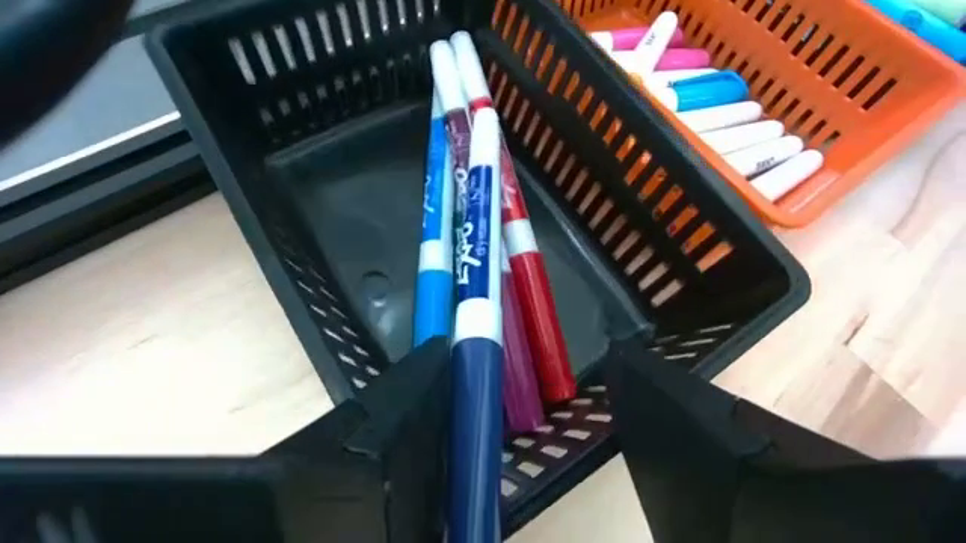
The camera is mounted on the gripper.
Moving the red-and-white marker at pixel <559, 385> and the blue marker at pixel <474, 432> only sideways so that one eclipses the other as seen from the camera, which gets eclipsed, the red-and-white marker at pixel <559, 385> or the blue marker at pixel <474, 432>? the red-and-white marker
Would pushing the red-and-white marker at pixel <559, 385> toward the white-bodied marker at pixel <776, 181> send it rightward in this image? yes
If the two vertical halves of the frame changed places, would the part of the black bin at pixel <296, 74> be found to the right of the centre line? yes
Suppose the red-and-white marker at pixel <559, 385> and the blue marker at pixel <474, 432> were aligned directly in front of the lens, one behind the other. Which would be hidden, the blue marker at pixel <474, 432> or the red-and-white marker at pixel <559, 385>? the red-and-white marker
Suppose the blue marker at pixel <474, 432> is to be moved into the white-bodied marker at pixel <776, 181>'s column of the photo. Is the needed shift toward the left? no
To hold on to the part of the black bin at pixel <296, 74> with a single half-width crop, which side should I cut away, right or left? right
